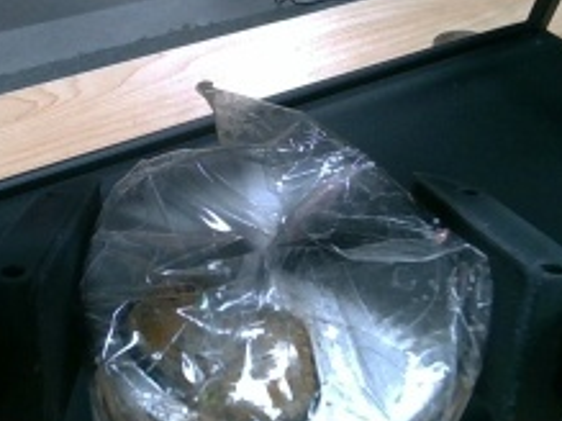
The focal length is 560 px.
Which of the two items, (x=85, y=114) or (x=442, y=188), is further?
(x=85, y=114)

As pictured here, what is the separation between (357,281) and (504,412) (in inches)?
1.08

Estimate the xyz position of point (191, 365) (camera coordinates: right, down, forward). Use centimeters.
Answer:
(-1.1, 1.8, 6.5)

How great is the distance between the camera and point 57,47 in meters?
1.490

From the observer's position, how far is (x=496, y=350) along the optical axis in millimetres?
82

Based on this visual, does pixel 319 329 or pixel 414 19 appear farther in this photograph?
pixel 414 19

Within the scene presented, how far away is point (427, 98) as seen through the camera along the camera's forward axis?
324 millimetres

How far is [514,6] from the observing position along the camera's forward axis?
45.1 cm

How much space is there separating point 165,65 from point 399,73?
14.2cm

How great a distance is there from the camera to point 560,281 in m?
0.075

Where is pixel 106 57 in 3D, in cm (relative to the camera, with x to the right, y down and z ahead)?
(-48.5, -42.5, 148.2)

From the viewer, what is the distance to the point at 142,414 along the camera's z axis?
0.062 metres

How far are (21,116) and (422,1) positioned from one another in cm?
31.2

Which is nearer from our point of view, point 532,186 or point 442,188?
point 442,188

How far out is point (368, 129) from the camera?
0.300 metres

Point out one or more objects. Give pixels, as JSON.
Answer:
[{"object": "small glass jar", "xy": [283, 309]}]

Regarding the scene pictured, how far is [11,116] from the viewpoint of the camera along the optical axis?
295 millimetres

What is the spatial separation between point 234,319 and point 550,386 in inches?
1.68
